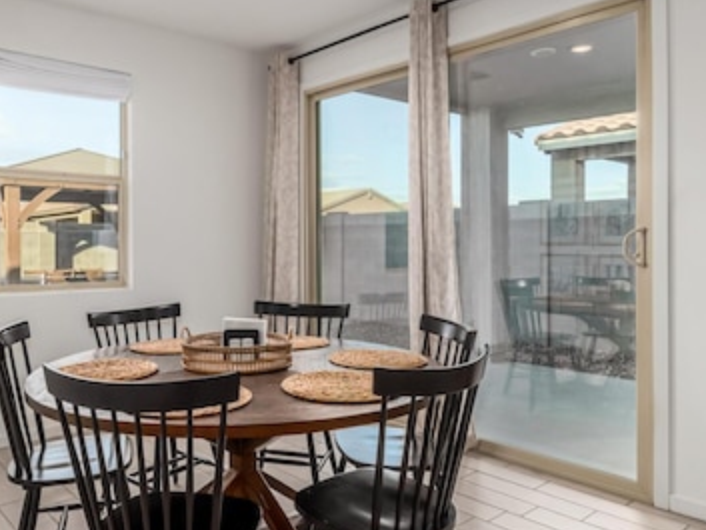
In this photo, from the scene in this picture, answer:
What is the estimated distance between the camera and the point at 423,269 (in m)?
3.81

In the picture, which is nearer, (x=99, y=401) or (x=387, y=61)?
(x=99, y=401)

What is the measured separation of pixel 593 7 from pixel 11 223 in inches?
133

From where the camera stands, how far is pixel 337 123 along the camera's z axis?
15.1 ft

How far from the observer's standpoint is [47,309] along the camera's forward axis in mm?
3704

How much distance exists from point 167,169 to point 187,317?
41.4 inches

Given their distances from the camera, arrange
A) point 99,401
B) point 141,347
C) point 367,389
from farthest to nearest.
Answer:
1. point 141,347
2. point 367,389
3. point 99,401

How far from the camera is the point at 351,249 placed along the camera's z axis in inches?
179

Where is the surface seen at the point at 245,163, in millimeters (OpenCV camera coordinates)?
(-832, -779, 4742)

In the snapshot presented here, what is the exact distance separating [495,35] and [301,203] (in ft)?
5.91

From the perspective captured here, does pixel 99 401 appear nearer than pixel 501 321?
Yes

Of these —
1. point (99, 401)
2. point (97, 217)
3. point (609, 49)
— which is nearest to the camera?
point (99, 401)

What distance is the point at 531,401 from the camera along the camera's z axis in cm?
361

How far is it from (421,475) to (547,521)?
142cm

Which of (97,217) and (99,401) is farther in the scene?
(97,217)

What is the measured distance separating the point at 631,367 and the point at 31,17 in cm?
381

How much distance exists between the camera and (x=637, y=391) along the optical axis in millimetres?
3161

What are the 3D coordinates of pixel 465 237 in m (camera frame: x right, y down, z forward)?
(0.64, -0.17, 3.81)

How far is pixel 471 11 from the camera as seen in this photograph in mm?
3615

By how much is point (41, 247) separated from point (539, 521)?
10.2 ft

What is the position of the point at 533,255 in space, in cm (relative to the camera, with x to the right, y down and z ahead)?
(95, -6, 354)

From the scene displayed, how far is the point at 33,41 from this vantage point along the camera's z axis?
3.58 metres

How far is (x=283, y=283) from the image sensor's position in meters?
4.68
